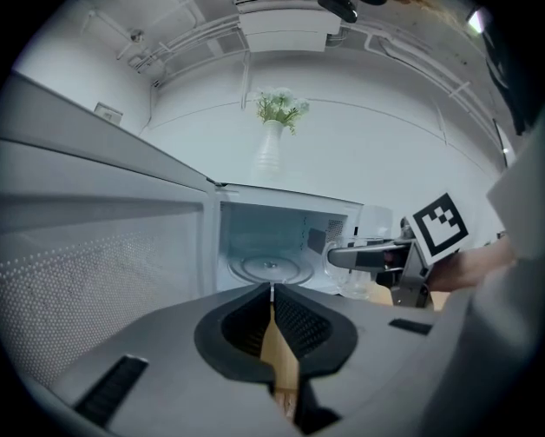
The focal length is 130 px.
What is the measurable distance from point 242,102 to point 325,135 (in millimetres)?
969

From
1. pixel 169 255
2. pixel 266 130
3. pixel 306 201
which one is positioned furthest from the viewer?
pixel 266 130

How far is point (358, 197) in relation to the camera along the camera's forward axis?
1032 mm

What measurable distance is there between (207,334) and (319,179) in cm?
118.9

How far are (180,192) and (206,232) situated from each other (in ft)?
0.304

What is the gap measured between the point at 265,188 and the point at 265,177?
8.3cm

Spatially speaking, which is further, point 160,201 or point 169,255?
point 169,255

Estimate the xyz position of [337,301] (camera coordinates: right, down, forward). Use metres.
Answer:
(0.041, 0.053, 0.070)

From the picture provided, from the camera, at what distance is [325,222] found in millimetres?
380

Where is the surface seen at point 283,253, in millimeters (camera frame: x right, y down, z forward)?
(44, 141, 519)

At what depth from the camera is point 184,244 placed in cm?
14.9

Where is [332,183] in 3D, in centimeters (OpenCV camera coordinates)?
(52.3, -30.2, 106.3)

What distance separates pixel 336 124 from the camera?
1037 mm

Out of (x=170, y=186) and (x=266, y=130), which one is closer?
(x=170, y=186)

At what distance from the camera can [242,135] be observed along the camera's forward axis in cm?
117.2

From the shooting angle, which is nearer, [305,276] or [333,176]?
[305,276]

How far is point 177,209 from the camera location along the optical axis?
0.411 ft

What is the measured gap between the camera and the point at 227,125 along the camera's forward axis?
119.6cm

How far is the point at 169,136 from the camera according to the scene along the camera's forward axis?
1.320m

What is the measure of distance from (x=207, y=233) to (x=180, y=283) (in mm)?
85

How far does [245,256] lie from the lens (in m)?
0.444

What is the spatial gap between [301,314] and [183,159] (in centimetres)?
176.8

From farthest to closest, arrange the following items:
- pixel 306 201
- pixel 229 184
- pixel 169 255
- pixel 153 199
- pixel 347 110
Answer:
pixel 347 110 → pixel 306 201 → pixel 229 184 → pixel 169 255 → pixel 153 199
